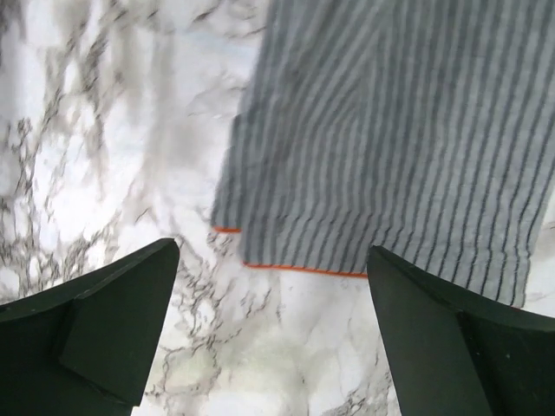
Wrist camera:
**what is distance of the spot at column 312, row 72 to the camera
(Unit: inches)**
I'd say 6.7 inches.

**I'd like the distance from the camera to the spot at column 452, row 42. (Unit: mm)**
156 millimetres, roughly.

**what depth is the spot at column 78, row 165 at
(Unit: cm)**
Its depth is about 22.9 centimetres.

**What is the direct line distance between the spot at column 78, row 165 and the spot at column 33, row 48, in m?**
roughly 0.076 metres

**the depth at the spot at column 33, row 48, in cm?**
The camera is 21.3 centimetres from the spot at column 33, row 48.

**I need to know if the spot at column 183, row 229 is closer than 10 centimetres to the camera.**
No

